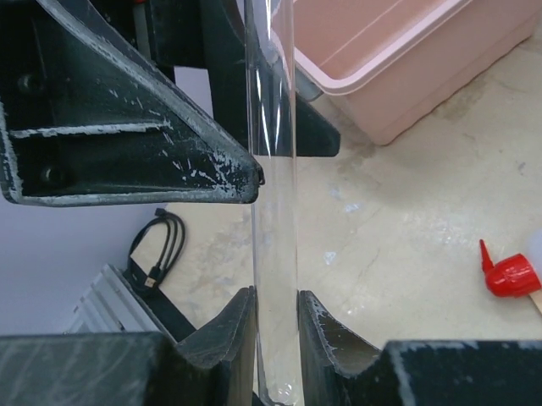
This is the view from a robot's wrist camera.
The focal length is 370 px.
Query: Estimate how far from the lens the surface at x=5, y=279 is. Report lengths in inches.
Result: About 22.2 in.
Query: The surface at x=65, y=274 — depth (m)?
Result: I'd say 0.621 m.
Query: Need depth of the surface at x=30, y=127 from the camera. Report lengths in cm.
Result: Its depth is about 12.1 cm.
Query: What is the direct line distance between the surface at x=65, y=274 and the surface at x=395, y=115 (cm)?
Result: 57.2 cm
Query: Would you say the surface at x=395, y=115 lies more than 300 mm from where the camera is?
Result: Yes.
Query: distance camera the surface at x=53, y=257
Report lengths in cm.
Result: The surface at x=53, y=257 sits about 59.8 cm away.
